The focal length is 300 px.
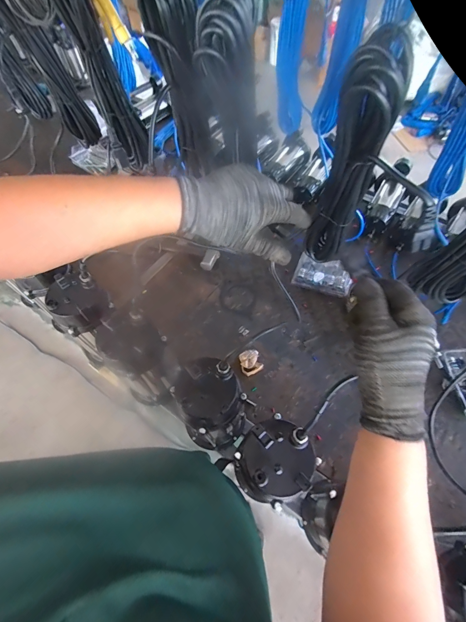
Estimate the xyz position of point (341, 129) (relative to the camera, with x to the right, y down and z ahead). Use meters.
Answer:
(0.134, -0.224, 0.368)

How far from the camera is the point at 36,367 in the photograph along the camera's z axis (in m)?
1.679

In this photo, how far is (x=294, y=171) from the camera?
1164 mm

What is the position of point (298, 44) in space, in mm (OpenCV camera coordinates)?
(142, -580, 648)

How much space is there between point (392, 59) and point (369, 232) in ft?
2.581

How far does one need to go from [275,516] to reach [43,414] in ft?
4.080

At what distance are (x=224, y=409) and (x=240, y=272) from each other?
0.531 meters

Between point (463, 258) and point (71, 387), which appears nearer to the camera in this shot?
point (463, 258)

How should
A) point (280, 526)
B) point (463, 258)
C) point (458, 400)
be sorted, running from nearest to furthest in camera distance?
point (463, 258), point (458, 400), point (280, 526)

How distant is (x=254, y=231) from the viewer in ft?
1.178

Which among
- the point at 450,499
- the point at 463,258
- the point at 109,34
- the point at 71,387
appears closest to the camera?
the point at 463,258

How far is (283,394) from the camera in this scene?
78.0cm

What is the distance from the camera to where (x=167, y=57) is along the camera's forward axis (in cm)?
44.1

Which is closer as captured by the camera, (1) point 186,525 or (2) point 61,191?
(2) point 61,191

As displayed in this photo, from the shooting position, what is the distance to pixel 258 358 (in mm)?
827

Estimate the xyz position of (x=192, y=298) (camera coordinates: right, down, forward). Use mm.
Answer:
(-124, -37, 917)

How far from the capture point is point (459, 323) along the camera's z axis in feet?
2.831

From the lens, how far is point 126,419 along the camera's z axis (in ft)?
4.904

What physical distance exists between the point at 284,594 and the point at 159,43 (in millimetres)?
1689

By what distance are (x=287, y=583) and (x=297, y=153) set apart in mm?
1676

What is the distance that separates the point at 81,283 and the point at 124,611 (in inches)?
21.89

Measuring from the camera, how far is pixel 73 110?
0.731 meters

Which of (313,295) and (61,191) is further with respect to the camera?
(313,295)
